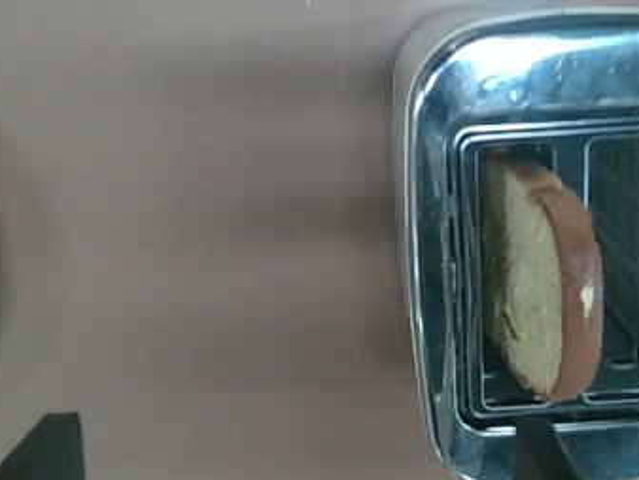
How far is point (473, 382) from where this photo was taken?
379 millimetres

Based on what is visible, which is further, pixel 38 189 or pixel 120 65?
pixel 38 189

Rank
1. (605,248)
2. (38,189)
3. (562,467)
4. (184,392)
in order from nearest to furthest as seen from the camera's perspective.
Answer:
1. (562,467)
2. (605,248)
3. (38,189)
4. (184,392)

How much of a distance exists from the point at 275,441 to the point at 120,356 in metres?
0.141

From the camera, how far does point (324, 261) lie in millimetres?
556

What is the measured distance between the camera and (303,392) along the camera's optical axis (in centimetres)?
59.2

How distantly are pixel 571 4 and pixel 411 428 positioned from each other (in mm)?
347

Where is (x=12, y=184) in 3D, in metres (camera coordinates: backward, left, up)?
(-0.550, 0.227, 0.042)

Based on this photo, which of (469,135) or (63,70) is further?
(63,70)

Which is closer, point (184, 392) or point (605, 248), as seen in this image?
point (605, 248)

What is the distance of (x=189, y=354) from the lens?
0.586 metres

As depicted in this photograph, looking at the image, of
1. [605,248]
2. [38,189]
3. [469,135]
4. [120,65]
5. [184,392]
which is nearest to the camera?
[469,135]

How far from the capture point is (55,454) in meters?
0.143

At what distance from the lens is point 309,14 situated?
19.58 inches

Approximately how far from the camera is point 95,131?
1.748 feet

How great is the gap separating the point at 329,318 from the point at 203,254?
108 millimetres

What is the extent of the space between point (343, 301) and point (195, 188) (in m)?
0.140

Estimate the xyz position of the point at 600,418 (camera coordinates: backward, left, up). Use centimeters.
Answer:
(-38.3, -14.6, -9.3)

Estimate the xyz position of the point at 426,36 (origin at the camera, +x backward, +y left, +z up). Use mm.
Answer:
(-418, -63, 119)

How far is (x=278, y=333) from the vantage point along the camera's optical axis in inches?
22.70

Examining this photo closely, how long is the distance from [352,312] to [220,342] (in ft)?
0.347

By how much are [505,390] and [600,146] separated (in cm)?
14.8

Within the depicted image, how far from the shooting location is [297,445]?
23.92 inches
